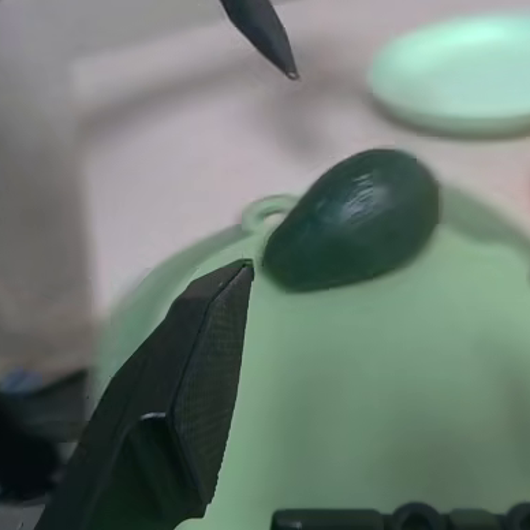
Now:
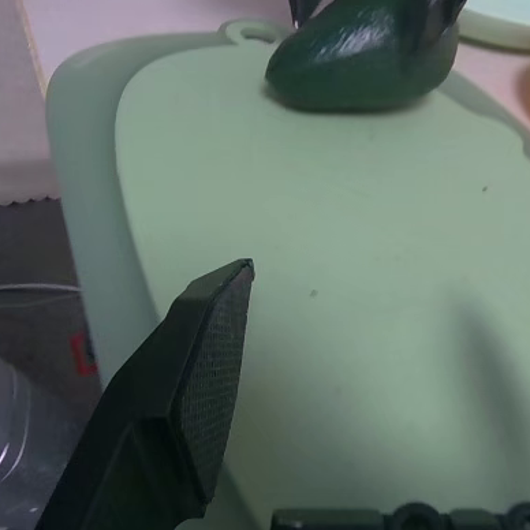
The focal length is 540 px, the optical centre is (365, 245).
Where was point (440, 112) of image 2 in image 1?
[443, 254]
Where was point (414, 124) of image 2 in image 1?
[415, 275]
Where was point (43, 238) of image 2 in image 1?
hidden
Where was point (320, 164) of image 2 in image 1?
[320, 355]
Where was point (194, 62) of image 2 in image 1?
[217, 268]
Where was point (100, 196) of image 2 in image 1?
hidden
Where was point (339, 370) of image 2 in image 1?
out of view
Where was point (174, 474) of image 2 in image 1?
on the gripper
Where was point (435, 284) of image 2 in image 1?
[423, 479]
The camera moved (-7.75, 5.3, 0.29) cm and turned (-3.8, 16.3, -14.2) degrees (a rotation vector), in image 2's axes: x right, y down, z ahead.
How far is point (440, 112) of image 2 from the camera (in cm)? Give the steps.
Match in image 1: (443, 254)
Lens distortion: small
Corrected for the turn = (443, 254) rotated by (3.8, -16.3, 14.2) degrees = (290, 218)
Parallax in x = 290 - 440 = -150 px
Pixels from centre = 290 - 365 = -75 px
Depth = (focal length * move right - pixels from centre * move ahead) / parallax = (540 * (-7.75) - (-75) * 0.29) / (-150) = (-4185 - (-21.75)) / (-150) = -4163.25 / (-150) = 27.8 cm
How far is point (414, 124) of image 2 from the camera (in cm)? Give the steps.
Match in image 1: (415, 275)
Lens distortion: small
Corrected for the turn = (415, 275) rotated by (3.8, -16.3, 14.2) degrees = (257, 232)
Parallax in x = 257 - 414 = -157 px
Pixels from centre = 257 - 365 = -108 px
Depth = (focal length * move right - pixels from centre * move ahead) / parallax = (540 * (-7.75) - (-108) * 0.29) / (-157) = (-4185 - (-31.32)) / (-157) = -4153.68 / (-157) = 26.5 cm
